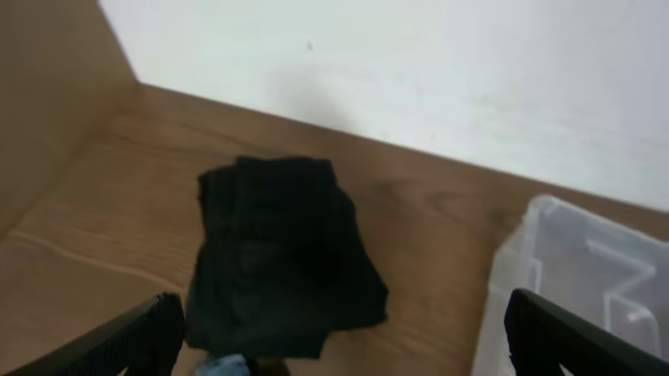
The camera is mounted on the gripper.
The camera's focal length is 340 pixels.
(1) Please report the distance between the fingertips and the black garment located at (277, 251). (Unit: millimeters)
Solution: The Euclidean distance from the gripper fingertips to the black garment located at (277, 251) is 365 millimeters.
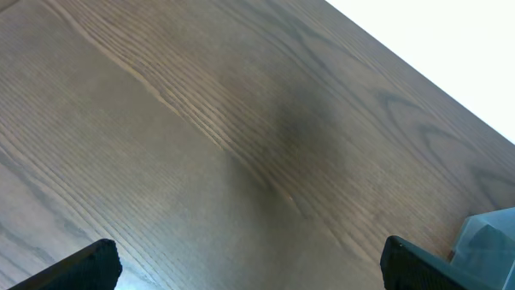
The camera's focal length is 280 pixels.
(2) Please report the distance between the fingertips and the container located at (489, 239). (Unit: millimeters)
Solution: The Euclidean distance from the gripper fingertips to the container located at (489, 239) is 439 millimeters.
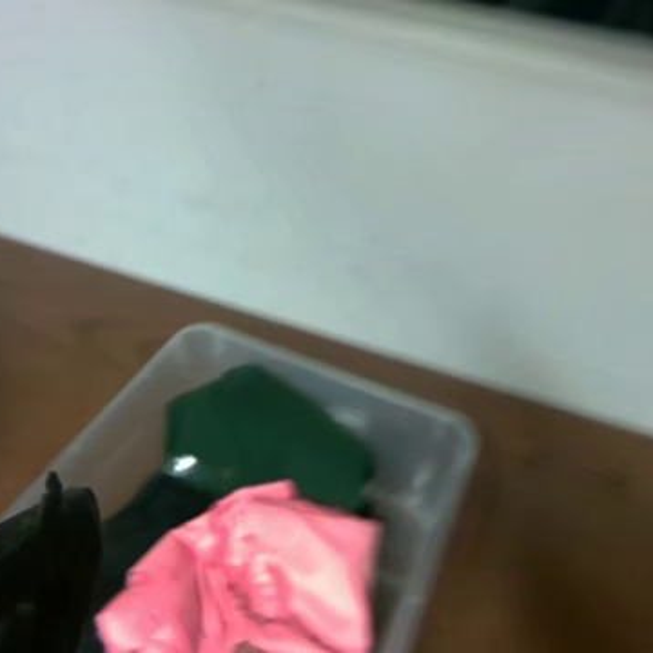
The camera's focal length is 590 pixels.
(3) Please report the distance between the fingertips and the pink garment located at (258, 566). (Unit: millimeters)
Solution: The Euclidean distance from the gripper fingertips to the pink garment located at (258, 566) is 335 millimeters.
